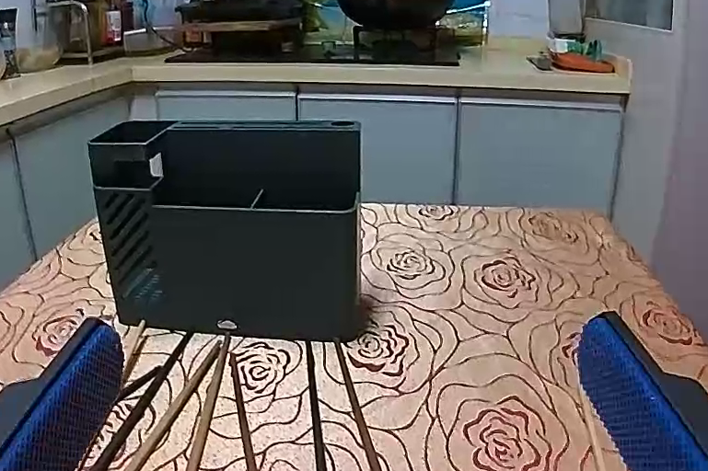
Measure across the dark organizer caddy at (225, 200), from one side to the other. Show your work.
Actual size ≈ 15.9 cm
Opposite edges: (225, 122), (225, 320)
Size in pixels = 320 − 122 = 198 px
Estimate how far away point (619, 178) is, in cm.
120.8
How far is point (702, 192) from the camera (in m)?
0.93
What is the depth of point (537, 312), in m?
0.47
